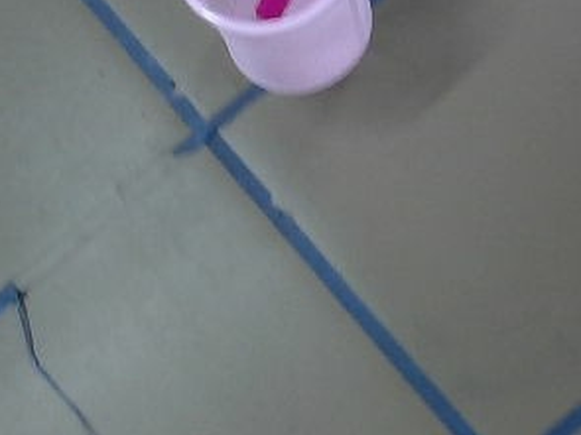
(1) camera to point x=566, y=44 distance pls
A rough figure will do. Say it as you would aloud.
Solution: forty-nine centimetres
(2) camera to point x=121, y=347 distance pls
A rough figure will do. Say it as you would aloud.
Solution: fifty centimetres
(3) camera to point x=140, y=343 distance pls
A rough figure will do. Say it as you would aloud.
Solution: fifty centimetres
(4) camera to point x=353, y=81 distance pls
A rough figure will do. Say it as you would aloud.
Solution: fifty-one centimetres
(5) camera to point x=6, y=404 distance pls
A rough figure will do. Say it as you would aloud.
Solution: fifty centimetres
(6) camera to point x=26, y=215 distance pls
A rough figure will do. Say it as you would aloud.
Solution: fifty-two centimetres
